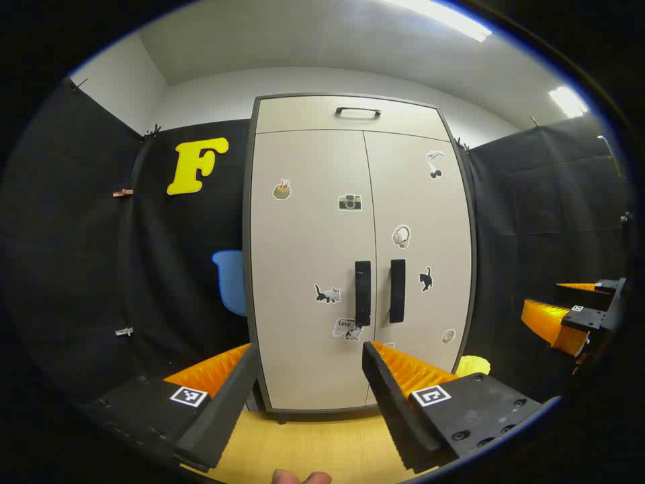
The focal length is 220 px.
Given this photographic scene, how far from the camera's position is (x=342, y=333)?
0.432m

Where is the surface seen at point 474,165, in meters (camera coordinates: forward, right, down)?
(1.009, 0.931, -0.539)

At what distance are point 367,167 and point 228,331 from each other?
0.890 meters

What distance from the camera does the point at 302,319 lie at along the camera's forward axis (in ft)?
1.406

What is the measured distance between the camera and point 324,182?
445 millimetres

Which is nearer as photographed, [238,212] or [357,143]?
[357,143]

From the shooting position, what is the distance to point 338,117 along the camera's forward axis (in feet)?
1.506

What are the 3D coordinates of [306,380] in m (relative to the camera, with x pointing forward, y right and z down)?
(0.427, -0.037, 0.382)

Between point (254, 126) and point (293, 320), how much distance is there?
1.710 feet

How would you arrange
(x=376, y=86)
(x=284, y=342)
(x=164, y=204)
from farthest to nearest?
(x=376, y=86), (x=164, y=204), (x=284, y=342)

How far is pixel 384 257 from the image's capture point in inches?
17.36

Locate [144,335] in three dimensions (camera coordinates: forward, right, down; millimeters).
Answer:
(669, -843, 498)

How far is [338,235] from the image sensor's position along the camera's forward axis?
440mm

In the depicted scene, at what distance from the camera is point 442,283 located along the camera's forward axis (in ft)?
1.446

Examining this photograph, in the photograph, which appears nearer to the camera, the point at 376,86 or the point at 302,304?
the point at 302,304

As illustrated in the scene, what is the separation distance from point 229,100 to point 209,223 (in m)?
0.796

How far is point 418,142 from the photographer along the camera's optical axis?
18.25 inches

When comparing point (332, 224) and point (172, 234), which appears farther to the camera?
point (172, 234)

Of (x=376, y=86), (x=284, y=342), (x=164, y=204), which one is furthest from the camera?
(x=376, y=86)

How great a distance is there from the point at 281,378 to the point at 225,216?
0.707 m

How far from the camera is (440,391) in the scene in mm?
61

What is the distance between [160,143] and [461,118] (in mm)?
1895

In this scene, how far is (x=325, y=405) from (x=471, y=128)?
192.5cm
